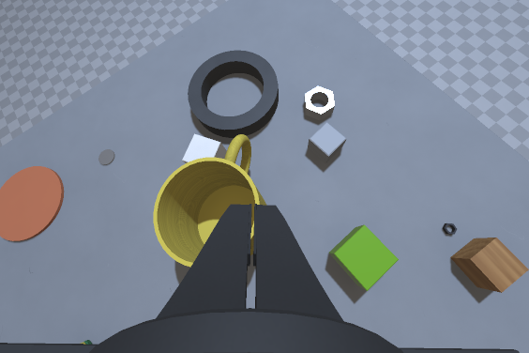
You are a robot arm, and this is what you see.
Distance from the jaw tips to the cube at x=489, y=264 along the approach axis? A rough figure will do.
The approach depth from the fingertips to the cube at x=489, y=264 is about 6 centimetres.
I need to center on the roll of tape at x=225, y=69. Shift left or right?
Aligning the TCP with the roll of tape requires a shift to the left.
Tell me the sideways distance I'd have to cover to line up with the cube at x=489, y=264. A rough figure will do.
The sideways correction needed to align the end effector with the cube at x=489, y=264 is 19 centimetres right.
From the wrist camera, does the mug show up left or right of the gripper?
Compared with the jaws, the mug is off to the left.
